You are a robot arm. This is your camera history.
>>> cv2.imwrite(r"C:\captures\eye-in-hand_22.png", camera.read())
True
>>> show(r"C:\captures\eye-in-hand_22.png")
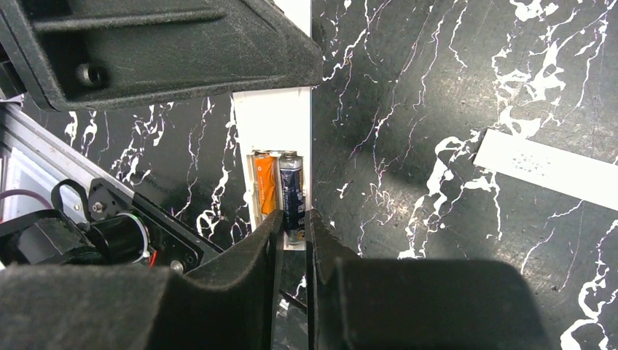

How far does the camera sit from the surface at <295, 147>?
I'd say 126 millimeters.
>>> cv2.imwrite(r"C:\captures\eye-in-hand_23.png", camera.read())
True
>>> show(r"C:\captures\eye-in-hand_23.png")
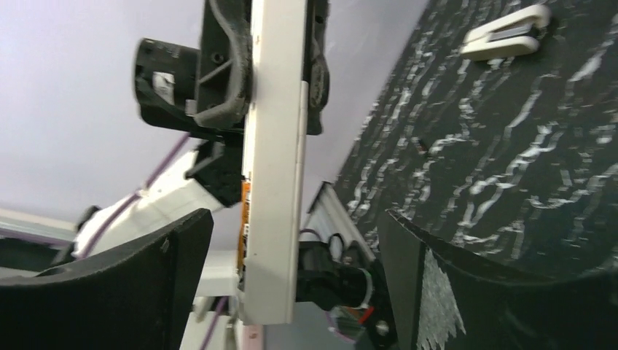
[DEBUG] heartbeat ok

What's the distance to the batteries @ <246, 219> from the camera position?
The depth is 126 millimeters.
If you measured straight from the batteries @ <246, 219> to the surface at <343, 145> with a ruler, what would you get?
About 641 millimeters apart.
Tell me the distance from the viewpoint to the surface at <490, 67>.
Looks like 439 millimeters.
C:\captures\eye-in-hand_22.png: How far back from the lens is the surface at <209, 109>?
Approximately 341 millimeters.
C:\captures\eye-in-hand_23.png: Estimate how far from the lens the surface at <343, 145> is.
It's about 751 millimeters away.
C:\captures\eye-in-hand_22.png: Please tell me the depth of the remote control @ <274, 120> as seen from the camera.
That's 120 millimeters.
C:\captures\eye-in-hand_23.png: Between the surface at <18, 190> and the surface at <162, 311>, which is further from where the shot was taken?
That's the surface at <18, 190>.
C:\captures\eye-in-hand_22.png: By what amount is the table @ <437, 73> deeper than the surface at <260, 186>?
Around 114 millimeters deeper.
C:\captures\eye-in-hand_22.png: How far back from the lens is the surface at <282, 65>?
The camera is 102 millimeters from the surface at <282, 65>.
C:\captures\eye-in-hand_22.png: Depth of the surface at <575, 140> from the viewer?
Close to 223 millimeters.
